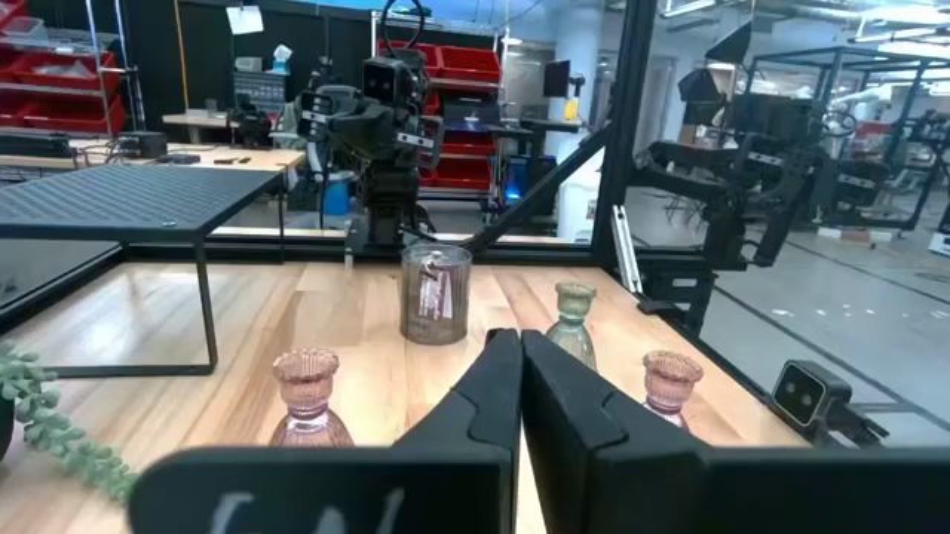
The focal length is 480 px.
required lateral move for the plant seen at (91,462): Left
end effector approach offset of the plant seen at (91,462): 15cm
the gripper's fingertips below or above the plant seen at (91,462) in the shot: Above
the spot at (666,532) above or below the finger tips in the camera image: Below
